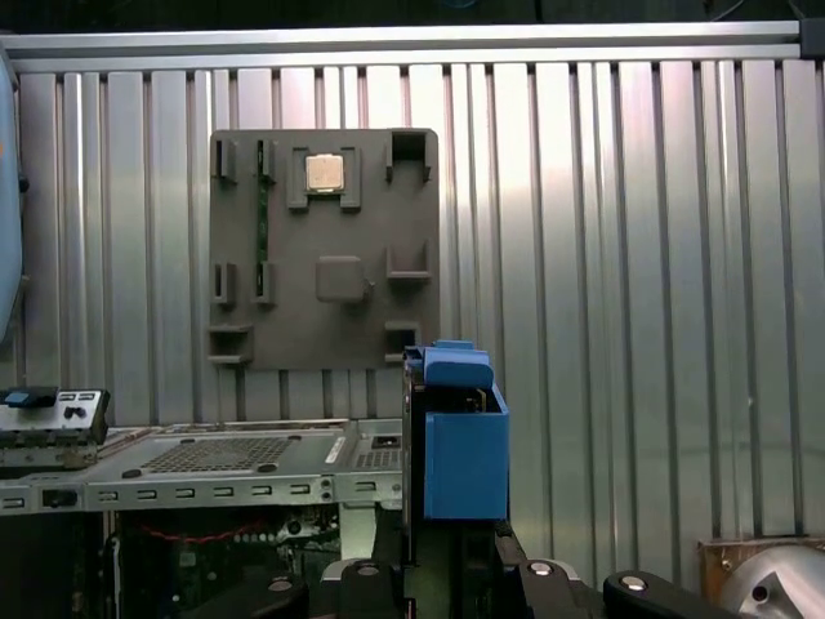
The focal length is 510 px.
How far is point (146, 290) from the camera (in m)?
0.459
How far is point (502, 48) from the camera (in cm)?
47.9
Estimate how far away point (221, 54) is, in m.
0.465
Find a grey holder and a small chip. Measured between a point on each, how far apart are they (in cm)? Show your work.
Grey holder: pixel (325, 216), depth ≈ 45.6 cm
Small chip: pixel (325, 168), depth ≈ 44.6 cm
Offset in the image plane ≈ 4.0 cm
Depth offset = 45.6 − 44.6 = 1.0 cm
Total distance = √(offset in the image plane² + depth offset²) = √(4.0² + 1.0²) = 4.1 cm
